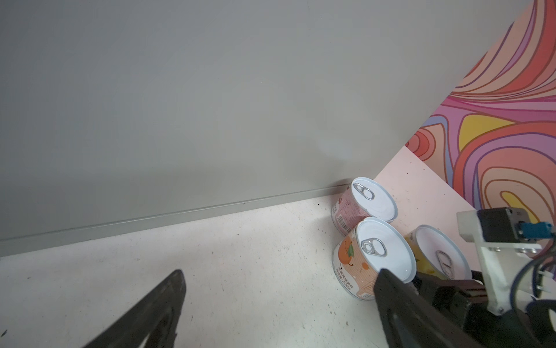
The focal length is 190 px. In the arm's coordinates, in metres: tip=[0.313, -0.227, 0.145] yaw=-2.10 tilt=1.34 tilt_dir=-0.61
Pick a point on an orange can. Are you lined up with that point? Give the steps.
Orange can: at (373, 253)
Going straight down, the gripper lands at: (229, 344)
Error right in the picture ≈ 0.137 m
Error up in the picture ≈ 0.071 m
Picture right, in the arm's axes = (cos(yaw), sin(yaw)) = (cos(-2.10), sin(-2.10)) = (-0.505, -0.863)
Picture up, in the arm's axes = (-sin(yaw), cos(yaw)) = (0.863, -0.505)
Move = error right · picture right + error up · picture up = 0.137 · (-0.505, -0.863) + 0.071 · (0.863, -0.505) = (-0.008, -0.154) m
New position = tip + move = (0.313, -0.227) + (-0.008, -0.154) = (0.305, -0.381) m
Distance to move = √((-0.008)² + (-0.154)²) = 0.154 m
Lined up (within 0.02 m)? 0.154 ≥ 0.02, so no
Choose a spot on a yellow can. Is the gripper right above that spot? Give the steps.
Yellow can: at (436, 253)
Going straight down, the gripper lands at: (229, 344)
Error right in the picture ≈ 0.251 m
Error up in the picture ≈ 0.090 m
Picture right, in the arm's axes = (cos(yaw), sin(yaw)) = (cos(-2.10), sin(-2.10)) = (-0.505, -0.863)
Picture up, in the arm's axes = (-sin(yaw), cos(yaw)) = (0.863, -0.505)
Move = error right · picture right + error up · picture up = 0.251 · (-0.505, -0.863) + 0.090 · (0.863, -0.505) = (-0.049, -0.262) m
New position = tip + move = (0.313, -0.227) + (-0.049, -0.262) = (0.264, -0.489) m
Distance to move = √((-0.049)² + (-0.262)²) = 0.267 m
Lined up (within 0.02 m)? 0.267 ≥ 0.02, so no
